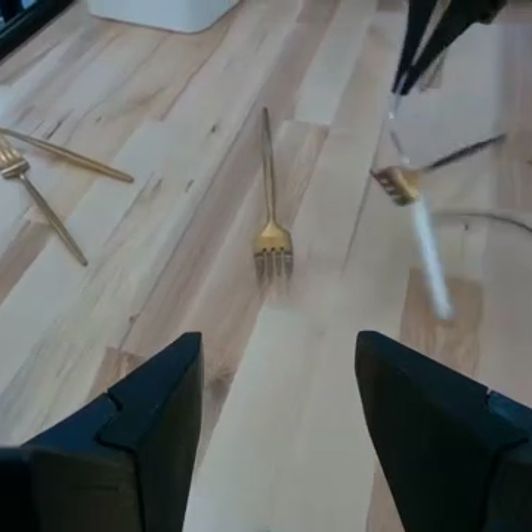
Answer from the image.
Input: Of the two ends of the x-interval covering the gold handle at (40,200) and the gold fork at (272,253), which, right or left, is set by the gold fork at (272,253)?
Output: right
Input: Which of the gripper's sides, left or right, faces away from the gold handle at (40,200) from the wrist camera's view?
Output: right
Input: To line the gold fork at (272,253) up vertically with the gold utensil at (11,161) in the picture, must the gold fork at (272,253) slide to the right?
Output: no
